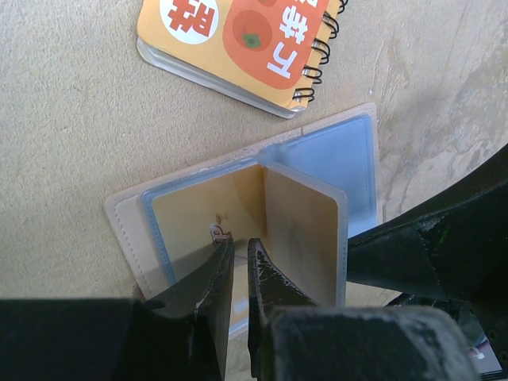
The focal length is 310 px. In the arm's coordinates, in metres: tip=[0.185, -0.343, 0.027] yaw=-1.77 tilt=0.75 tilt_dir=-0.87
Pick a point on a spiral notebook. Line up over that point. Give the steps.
Spiral notebook: at (258, 51)
Going straight down, the gripper lands at: (227, 234)
Offset right in the picture ≈ 0.009 m
Offset up in the picture ≈ 0.087 m
Picture right, in the arm's axes = (cos(yaw), sin(yaw)) = (cos(-1.77), sin(-1.77)) = (-0.198, -0.980)
Picture up, in the arm's axes = (-sin(yaw), cos(yaw)) = (0.980, -0.198)
Move = offset right × picture right + offset up × picture up = 0.009 × (-0.198, -0.980) + 0.087 × (0.980, -0.198) = (0.083, -0.026) m
New position = tip + move = (0.185, -0.343) + (0.083, -0.026) = (0.268, -0.369) m
Length of the move = √(0.083² + (-0.026)²) = 0.087 m
Lined up before the move (within 0.02 m)? 0.087 ≥ 0.02, so no
